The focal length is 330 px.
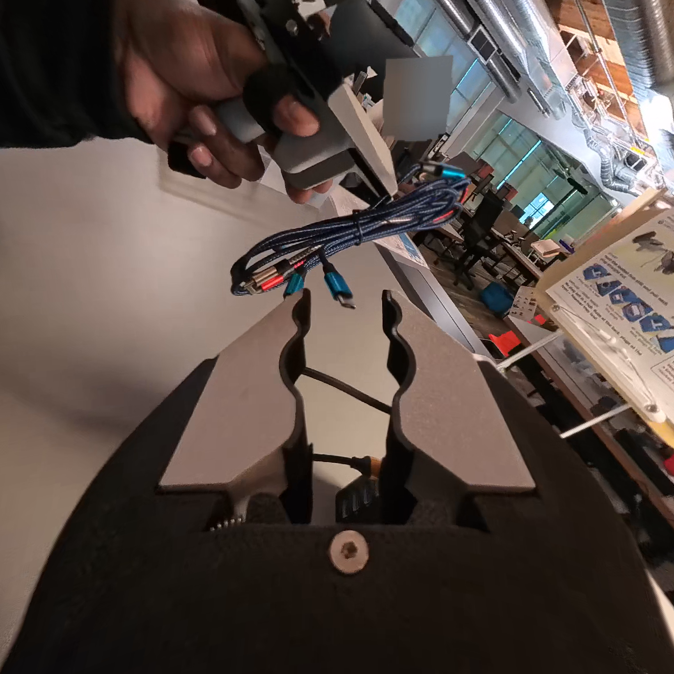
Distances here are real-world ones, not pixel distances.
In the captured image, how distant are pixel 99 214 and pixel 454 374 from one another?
0.379m

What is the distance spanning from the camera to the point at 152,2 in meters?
0.186

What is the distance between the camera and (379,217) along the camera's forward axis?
0.652ft

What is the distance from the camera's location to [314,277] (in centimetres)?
48.3

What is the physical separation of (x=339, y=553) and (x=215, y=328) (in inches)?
11.38

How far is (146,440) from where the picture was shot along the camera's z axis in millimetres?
74

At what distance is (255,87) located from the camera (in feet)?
0.597

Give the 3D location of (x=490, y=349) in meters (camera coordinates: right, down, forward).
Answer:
(1.094, 0.081, 2.296)

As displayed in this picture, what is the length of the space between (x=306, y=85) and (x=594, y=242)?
22.69 inches

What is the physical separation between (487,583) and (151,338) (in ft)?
0.928

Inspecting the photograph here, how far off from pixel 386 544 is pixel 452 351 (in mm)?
61

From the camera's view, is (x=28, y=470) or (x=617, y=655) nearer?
(x=617, y=655)

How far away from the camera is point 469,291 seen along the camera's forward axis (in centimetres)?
444.8

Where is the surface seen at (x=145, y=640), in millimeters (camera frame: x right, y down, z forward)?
(-24, 38, 44)

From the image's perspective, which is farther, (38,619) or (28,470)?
(28,470)

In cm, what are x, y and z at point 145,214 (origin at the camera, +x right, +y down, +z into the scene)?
(-20.9, -13.7, 36.8)

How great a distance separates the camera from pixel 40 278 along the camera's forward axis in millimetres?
254

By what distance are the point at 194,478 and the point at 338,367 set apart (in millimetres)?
315

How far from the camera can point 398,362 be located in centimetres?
10.3

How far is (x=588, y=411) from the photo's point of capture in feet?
4.605
